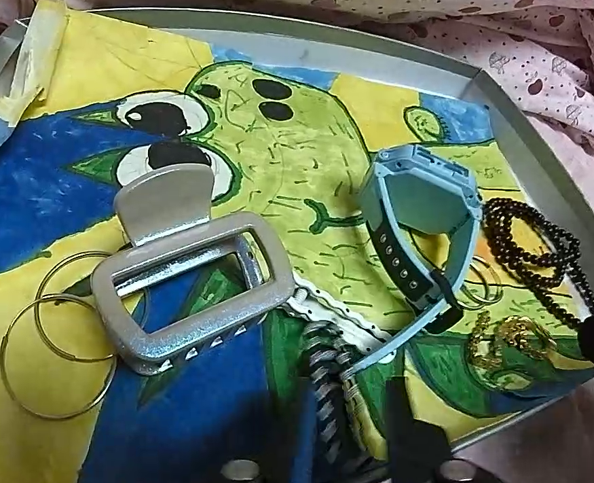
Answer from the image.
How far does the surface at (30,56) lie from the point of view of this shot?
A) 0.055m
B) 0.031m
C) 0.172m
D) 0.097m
C
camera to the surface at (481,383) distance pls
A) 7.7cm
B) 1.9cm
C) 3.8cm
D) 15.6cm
D
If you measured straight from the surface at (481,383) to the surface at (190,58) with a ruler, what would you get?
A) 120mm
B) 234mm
B
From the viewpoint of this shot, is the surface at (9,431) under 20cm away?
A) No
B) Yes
B
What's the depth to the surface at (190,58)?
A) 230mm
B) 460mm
A
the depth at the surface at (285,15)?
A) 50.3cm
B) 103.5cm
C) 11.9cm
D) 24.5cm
D
